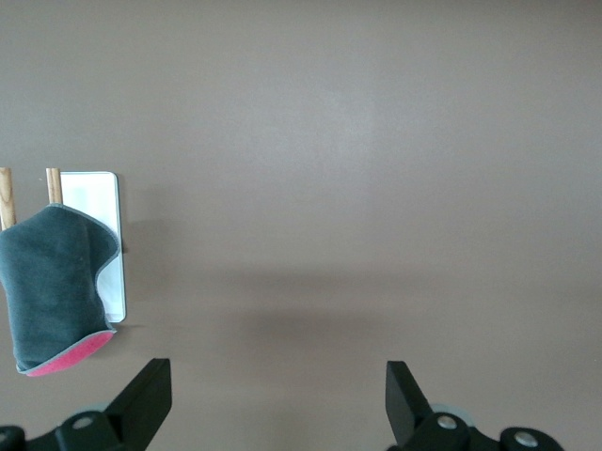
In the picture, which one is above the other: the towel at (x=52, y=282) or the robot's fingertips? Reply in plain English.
The towel at (x=52, y=282) appears above the robot's fingertips in the picture.
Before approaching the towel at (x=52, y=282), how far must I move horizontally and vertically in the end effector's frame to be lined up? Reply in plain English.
Move 12.6 inches to the left and 1.3 inches down.
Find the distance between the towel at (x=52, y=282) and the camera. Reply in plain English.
Roughly 18.6 inches from the viewpoint.
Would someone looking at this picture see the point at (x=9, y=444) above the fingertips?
No.
